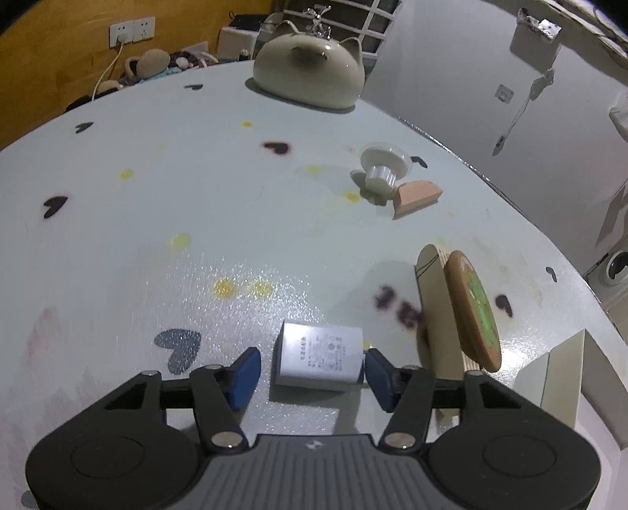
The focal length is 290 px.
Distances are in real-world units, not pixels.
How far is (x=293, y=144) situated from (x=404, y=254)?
17.7 centimetres

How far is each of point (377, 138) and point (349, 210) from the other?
18.4cm

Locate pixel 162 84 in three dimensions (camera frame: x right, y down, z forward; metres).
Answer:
(-0.244, -0.328, 0.342)

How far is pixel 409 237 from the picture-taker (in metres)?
0.267

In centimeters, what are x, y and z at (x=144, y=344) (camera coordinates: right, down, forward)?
(-10.2, 3.5, 15.4)

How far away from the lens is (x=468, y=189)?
368 millimetres

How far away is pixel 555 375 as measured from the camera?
20.5 centimetres

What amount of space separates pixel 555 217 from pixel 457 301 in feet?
3.326

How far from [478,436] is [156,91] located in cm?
50.9

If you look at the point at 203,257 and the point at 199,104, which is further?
the point at 199,104

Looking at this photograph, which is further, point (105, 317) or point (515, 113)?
point (515, 113)

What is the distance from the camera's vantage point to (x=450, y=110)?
83.0 cm

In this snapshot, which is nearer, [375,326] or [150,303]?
[150,303]

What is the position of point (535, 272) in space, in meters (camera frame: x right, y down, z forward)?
(0.300, -0.019, 0.312)

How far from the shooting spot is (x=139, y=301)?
167 mm

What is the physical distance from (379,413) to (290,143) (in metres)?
0.286

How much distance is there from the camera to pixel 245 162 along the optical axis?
0.267 metres

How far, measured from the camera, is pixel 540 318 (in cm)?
26.5

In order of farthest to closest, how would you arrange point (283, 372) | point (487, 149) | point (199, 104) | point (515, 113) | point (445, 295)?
1. point (487, 149)
2. point (515, 113)
3. point (199, 104)
4. point (445, 295)
5. point (283, 372)

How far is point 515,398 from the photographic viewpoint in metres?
0.070

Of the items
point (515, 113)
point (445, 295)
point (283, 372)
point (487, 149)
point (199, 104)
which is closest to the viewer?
point (283, 372)

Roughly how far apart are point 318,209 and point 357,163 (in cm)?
10.8

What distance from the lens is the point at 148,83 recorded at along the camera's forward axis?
0.339 metres
